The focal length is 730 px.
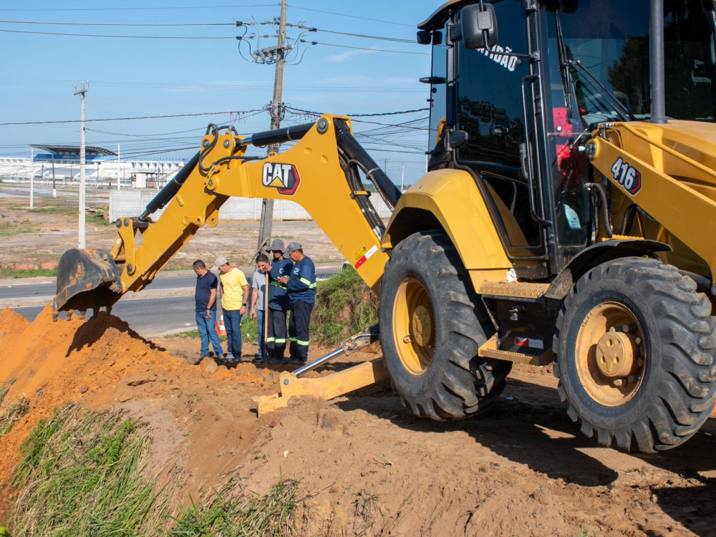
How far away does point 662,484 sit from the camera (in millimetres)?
4516

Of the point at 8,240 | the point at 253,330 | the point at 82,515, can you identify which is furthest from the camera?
the point at 8,240

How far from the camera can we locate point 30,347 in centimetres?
970

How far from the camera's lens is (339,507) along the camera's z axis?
16.3 ft

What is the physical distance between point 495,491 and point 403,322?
1855mm

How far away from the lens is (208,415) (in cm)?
706

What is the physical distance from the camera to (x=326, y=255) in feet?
119

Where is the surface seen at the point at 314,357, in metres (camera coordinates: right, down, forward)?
(-0.70, 1.45, 11.84)

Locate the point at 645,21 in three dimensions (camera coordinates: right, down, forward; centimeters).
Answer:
(192, -165, 487)

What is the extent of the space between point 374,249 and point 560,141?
2.41 m

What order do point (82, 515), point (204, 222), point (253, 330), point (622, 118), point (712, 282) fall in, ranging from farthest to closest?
point (253, 330)
point (204, 222)
point (82, 515)
point (622, 118)
point (712, 282)

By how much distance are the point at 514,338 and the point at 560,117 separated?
1.53 metres

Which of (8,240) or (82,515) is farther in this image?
(8,240)

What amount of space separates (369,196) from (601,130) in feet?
9.25

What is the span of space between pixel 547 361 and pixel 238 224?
140 ft

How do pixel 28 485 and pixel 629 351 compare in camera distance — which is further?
pixel 28 485

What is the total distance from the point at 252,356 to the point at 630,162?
880cm

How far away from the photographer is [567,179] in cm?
486

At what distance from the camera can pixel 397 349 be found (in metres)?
5.99

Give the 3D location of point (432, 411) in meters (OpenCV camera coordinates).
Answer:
(0.56, 1.07, 5.48)

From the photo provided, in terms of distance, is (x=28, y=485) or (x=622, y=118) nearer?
(x=622, y=118)

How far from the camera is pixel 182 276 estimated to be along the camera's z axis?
27.7 m

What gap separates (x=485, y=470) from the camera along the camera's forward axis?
492 centimetres
